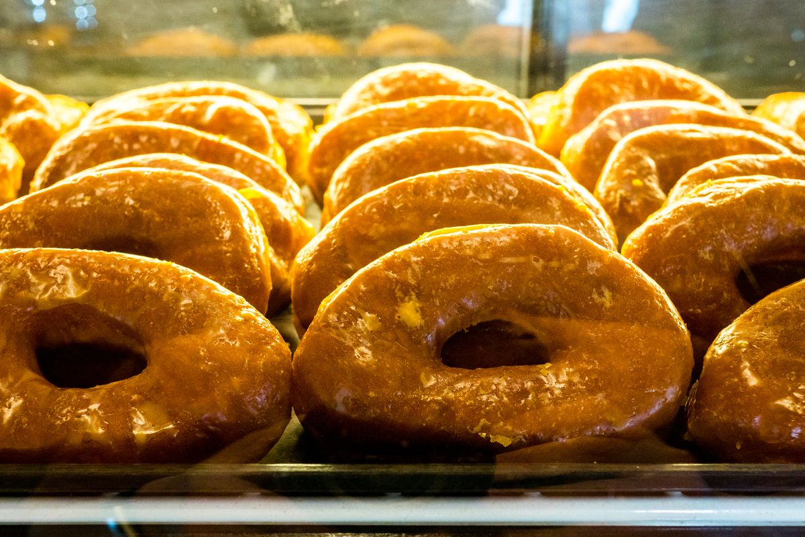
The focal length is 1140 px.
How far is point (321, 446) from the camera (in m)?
0.32
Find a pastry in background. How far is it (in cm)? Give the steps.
Position in the image: (620, 90)
Edges: (551, 109), (718, 87)
Size in pixels = √((718 - 551)² + (109 - 87)²) = 168 px
Actual size ≈ 7.3 cm
Distance = focal length × actual size / size in pixels = 1140 × 7.3 / 168 = 49.5 cm
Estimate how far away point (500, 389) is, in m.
0.30
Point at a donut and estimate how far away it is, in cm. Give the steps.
Position in the image: (491, 401)
Edges: (294, 362), (687, 333)
Size in pixels = √((687 - 294)² + (362 - 333)²) = 394 px
Actual size ≈ 10.6 cm
Distance = focal length × actual size / size in pixels = 1140 × 10.6 / 394 = 30.7 cm
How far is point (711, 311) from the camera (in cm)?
34.5
